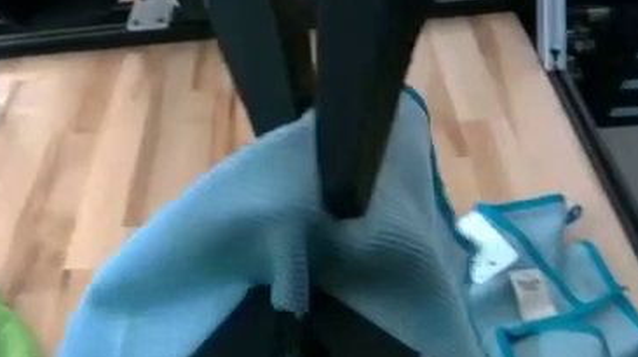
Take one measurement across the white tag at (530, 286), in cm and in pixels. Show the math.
Actual span ≈ 3.4 cm
Opposite edges: (525, 269), (539, 317)
Span in the image = √((539 − 525)² + (317 − 269)²) = 50 px
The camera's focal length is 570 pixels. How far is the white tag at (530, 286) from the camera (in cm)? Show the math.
Distance from the camera = focal length × actual span / span in the image = 570 × 3.4 / 50 = 38.8 cm
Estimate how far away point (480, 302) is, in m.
0.391
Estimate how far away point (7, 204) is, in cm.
54.2
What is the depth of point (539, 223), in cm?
41.4
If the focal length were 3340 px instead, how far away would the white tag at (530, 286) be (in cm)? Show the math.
Distance from the camera = focal length × actual span / span in the image = 3340 × 3.4 / 50 = 227.1 cm
